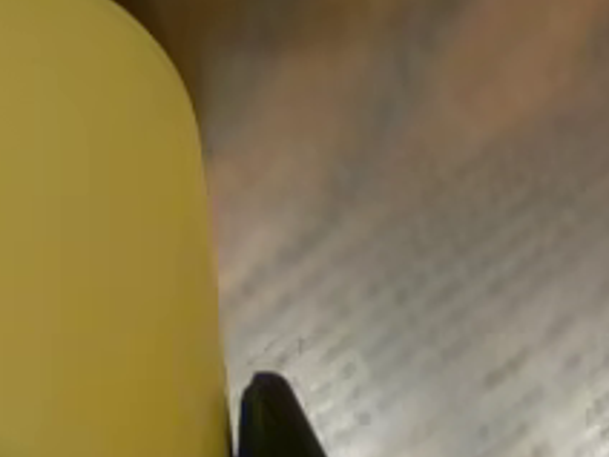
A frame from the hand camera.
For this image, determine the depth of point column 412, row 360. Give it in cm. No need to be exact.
15 centimetres
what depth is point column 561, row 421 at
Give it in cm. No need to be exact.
16 centimetres
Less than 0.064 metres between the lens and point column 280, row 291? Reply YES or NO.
NO
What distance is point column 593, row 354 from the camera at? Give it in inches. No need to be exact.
6 inches
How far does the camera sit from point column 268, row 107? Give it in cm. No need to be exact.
14 centimetres
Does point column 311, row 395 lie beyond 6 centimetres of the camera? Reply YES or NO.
YES
